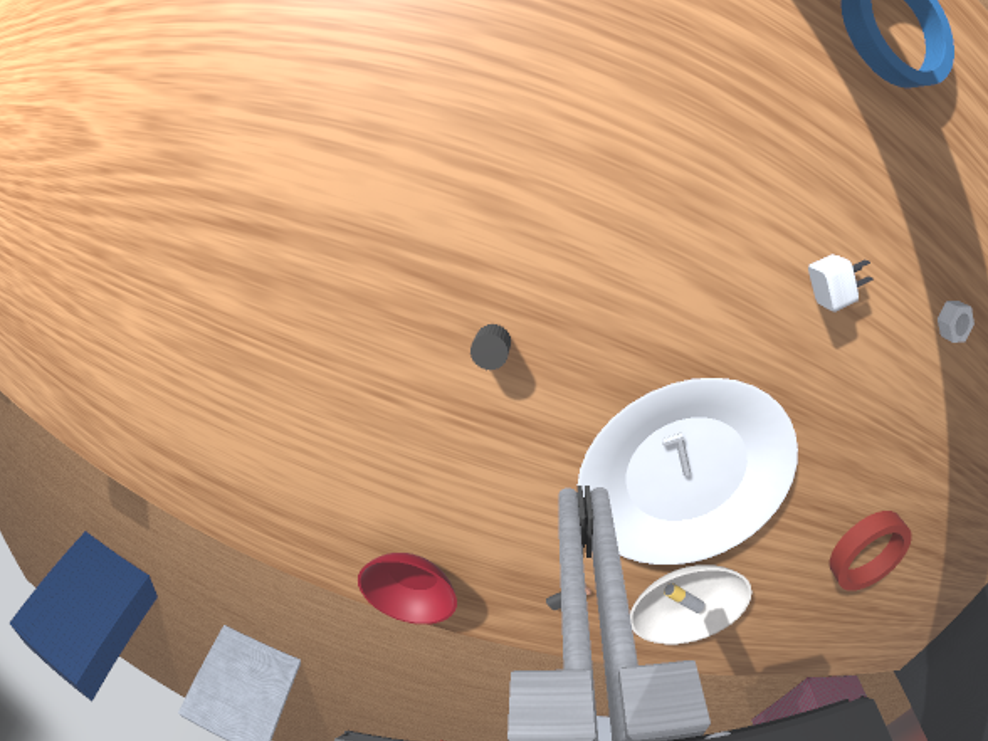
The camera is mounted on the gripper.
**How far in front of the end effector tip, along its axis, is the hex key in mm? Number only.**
159

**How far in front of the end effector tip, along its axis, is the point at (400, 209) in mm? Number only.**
172

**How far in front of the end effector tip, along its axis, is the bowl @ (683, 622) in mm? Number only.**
157

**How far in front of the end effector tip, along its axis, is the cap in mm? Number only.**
149

